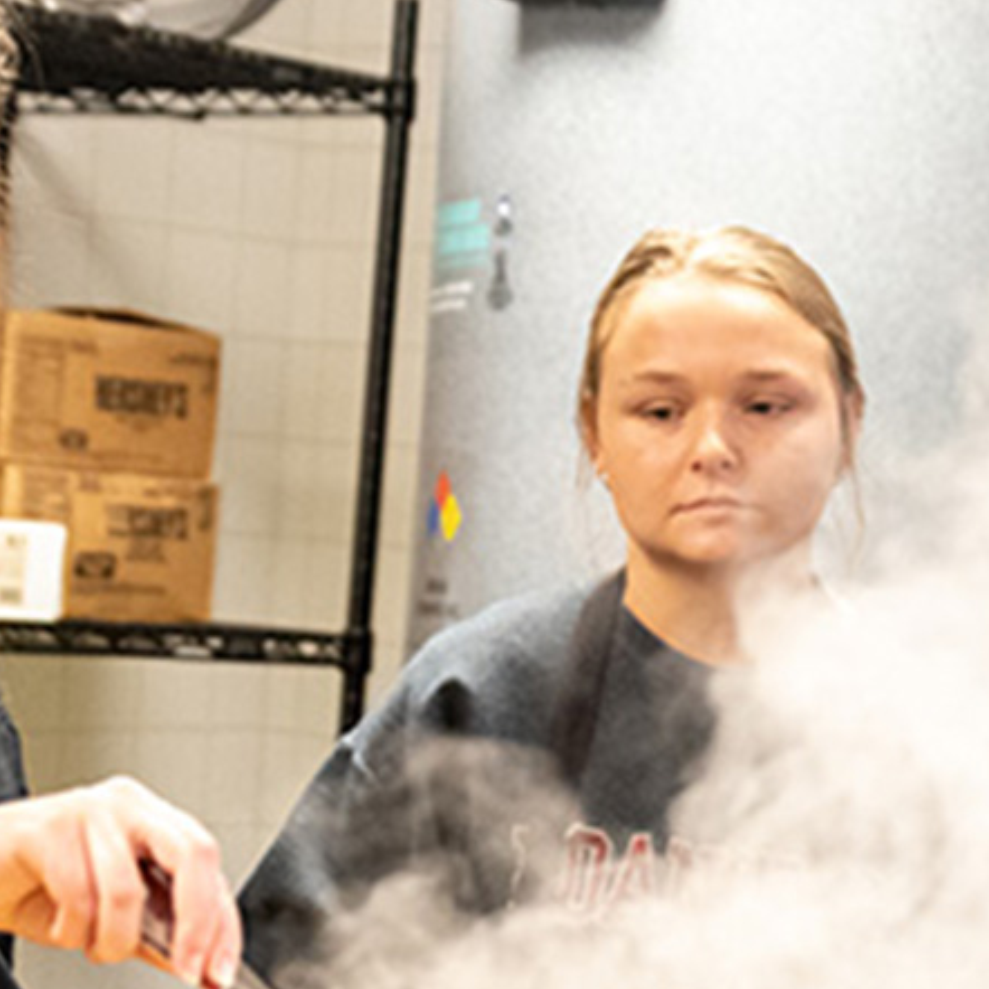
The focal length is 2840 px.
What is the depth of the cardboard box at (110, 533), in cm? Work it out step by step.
Endpoints: (0, 513), (218, 513)
Actual size ~ 25.3 cm
Size in pixels = 218 - 0 = 218 px
Depth = focal length * actual size / size in pixels = 2840 * 25.3 / 218 = 329.6 cm
